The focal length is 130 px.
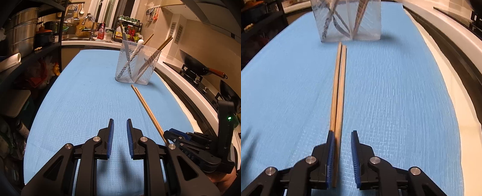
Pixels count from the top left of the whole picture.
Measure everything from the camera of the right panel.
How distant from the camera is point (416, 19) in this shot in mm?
455

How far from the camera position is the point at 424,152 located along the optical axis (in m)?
0.115

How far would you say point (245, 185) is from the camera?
7.9 centimetres

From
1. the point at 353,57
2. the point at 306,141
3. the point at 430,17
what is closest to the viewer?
the point at 306,141

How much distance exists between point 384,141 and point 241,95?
26.8cm

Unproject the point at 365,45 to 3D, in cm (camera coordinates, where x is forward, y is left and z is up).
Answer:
(25.9, -1.1, 10.9)

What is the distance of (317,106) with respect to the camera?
0.515 ft

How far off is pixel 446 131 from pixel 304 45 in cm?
32.4

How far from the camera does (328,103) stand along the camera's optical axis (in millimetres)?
159

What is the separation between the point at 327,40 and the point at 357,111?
21.1cm

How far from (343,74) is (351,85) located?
0.088 feet

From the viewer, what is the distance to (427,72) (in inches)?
7.72

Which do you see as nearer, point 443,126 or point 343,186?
point 343,186

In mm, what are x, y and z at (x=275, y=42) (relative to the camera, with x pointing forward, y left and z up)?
(331, 269, 184)

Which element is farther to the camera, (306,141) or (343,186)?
(306,141)

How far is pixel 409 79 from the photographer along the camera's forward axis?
0.184 meters

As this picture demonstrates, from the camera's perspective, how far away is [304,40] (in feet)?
0.995
